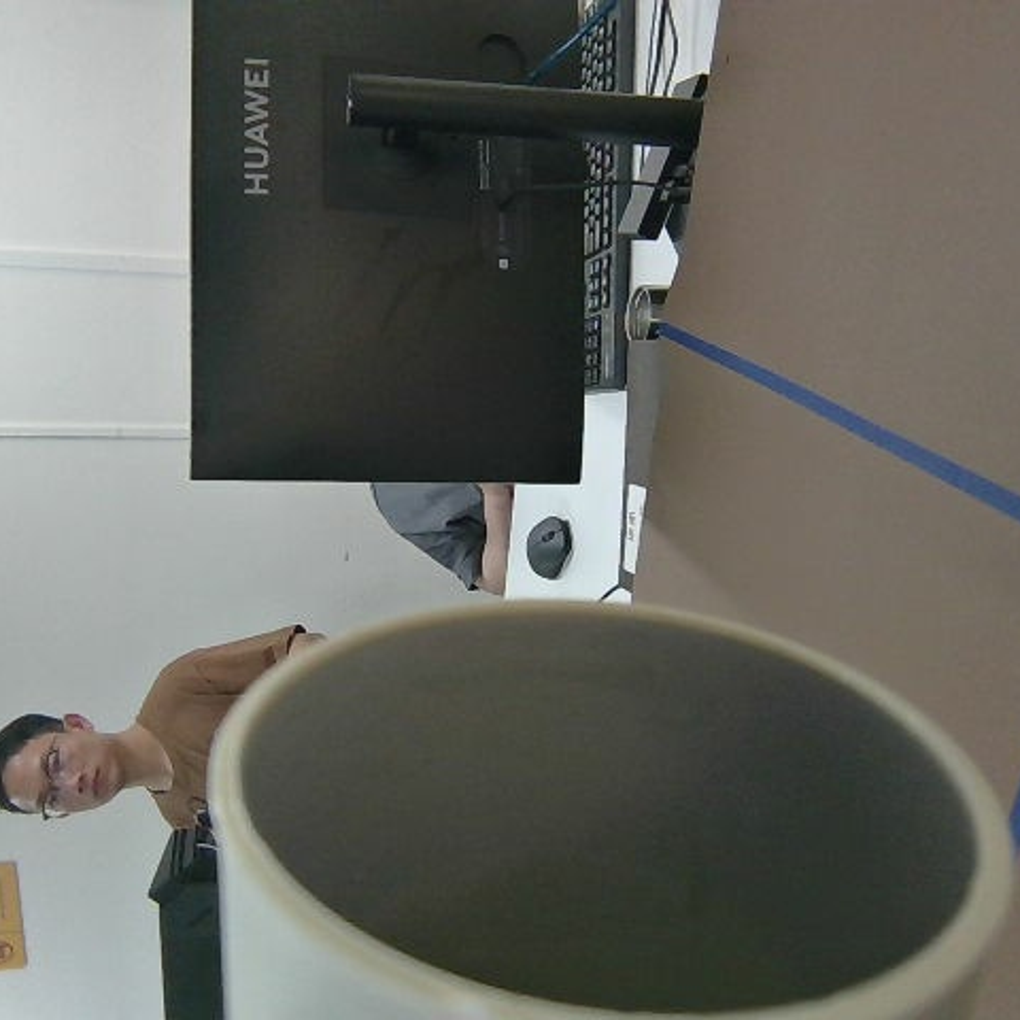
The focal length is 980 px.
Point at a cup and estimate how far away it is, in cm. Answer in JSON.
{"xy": [515, 808], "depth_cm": 14.8}
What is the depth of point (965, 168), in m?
0.43
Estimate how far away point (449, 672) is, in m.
0.14
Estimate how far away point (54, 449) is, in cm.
252.9
